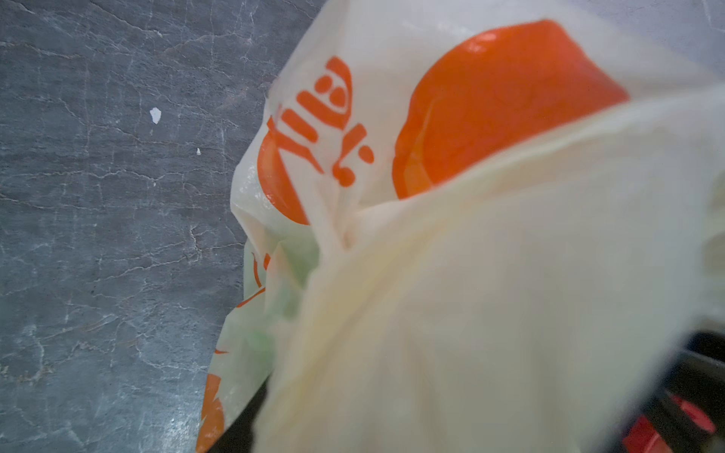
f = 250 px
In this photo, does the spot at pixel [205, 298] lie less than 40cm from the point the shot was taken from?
Yes.
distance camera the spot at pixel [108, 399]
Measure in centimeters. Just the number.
14.0
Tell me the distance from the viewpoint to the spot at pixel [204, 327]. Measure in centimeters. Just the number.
15.8
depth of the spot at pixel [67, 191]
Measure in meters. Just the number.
0.148
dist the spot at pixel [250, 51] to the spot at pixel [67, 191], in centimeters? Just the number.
14.4
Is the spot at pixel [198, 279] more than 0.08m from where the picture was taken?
Yes.
